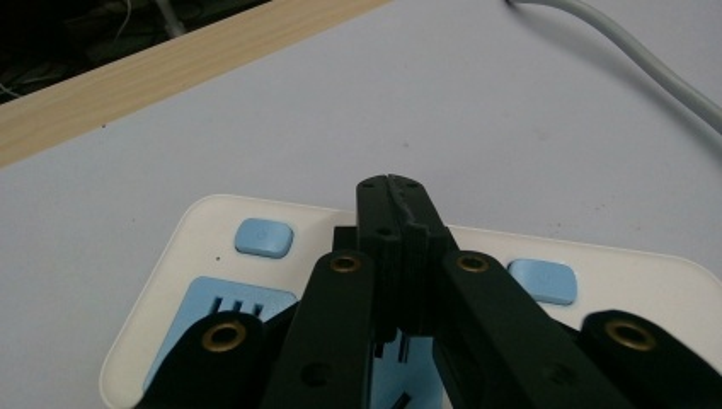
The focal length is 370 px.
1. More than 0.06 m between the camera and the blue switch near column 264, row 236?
Yes.
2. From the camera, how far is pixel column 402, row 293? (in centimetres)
Roughly 8.1 cm from the viewpoint.
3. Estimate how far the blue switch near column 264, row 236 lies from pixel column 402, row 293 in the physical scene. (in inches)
Close to 2.2 in.
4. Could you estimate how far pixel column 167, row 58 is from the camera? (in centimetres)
Depth: 26.7 cm.
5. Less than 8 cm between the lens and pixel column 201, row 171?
No.
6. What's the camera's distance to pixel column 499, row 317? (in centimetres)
Somewhere near 6.0 cm.
